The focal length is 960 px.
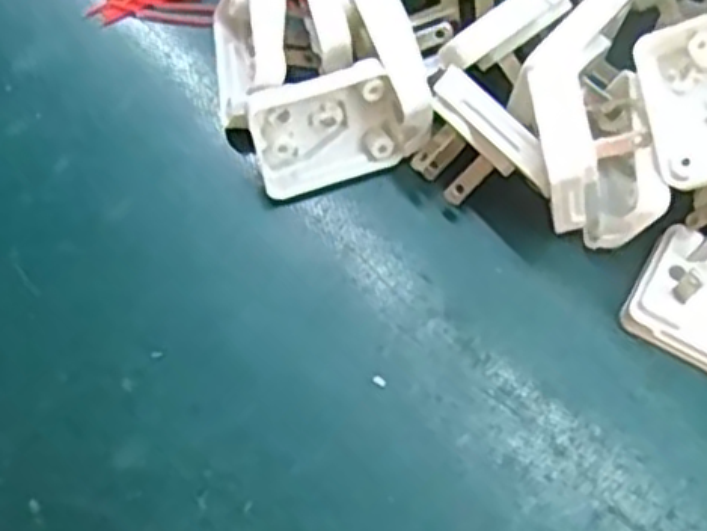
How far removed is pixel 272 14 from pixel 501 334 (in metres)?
0.128

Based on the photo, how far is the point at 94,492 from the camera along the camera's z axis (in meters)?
0.288

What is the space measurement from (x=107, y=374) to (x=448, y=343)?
0.109 meters

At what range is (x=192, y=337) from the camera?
12.12 inches

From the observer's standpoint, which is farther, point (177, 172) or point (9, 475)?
point (177, 172)

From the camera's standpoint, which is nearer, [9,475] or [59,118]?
[9,475]

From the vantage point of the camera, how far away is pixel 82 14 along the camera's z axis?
35.4cm

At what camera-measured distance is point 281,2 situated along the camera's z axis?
31.7 centimetres

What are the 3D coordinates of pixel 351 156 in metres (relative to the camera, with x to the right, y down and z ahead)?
(-0.001, -0.037, 0.324)

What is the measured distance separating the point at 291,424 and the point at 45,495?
7.7 centimetres

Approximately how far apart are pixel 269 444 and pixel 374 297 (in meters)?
0.058

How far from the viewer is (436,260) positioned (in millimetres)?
316

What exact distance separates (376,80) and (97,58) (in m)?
0.112

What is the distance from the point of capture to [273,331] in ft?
1.013

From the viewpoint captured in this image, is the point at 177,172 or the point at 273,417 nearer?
the point at 273,417

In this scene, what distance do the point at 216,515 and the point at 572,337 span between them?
0.124m

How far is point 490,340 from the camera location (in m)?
0.306

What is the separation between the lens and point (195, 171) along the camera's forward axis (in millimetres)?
328

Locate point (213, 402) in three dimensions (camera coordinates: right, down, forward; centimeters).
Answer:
(-4.4, 4.3, 29.9)

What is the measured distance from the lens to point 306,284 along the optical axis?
0.313 m

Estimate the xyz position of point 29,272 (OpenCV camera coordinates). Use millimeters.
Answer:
(-107, 2, 312)
